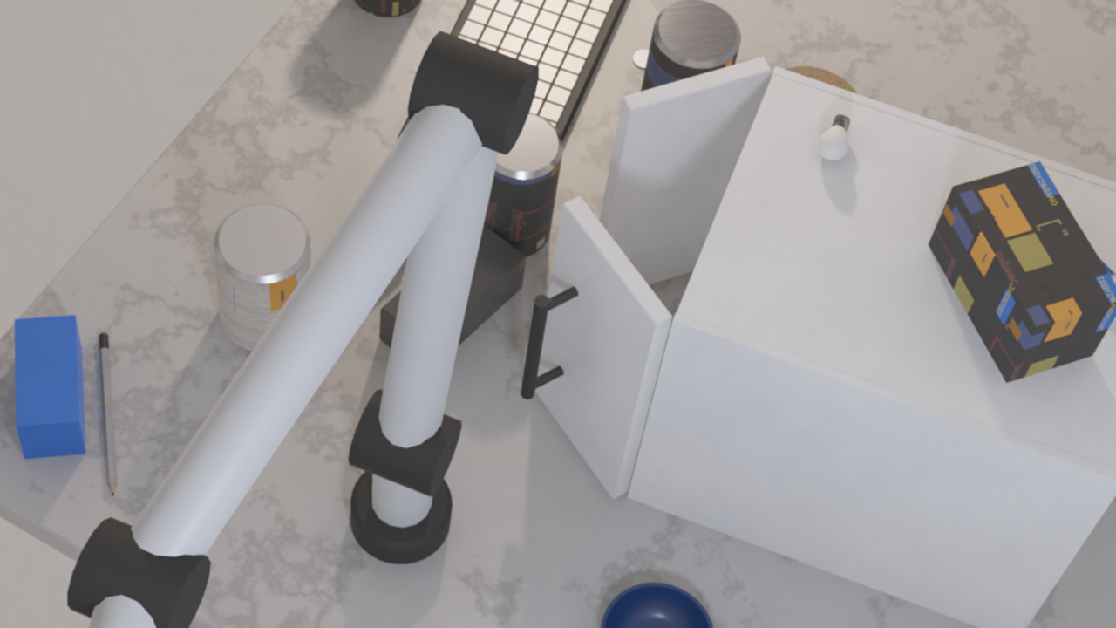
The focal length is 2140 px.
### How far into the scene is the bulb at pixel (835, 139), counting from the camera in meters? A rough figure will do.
Somewhere near 1.5 metres.

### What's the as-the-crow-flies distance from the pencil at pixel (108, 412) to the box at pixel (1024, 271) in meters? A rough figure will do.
Best guess: 0.7 metres.

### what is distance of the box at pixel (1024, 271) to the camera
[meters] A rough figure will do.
About 1.4 metres from the camera.

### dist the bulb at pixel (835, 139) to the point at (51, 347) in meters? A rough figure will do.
~0.6 metres

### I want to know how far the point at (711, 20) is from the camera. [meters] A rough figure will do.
Somewhere near 1.8 metres.

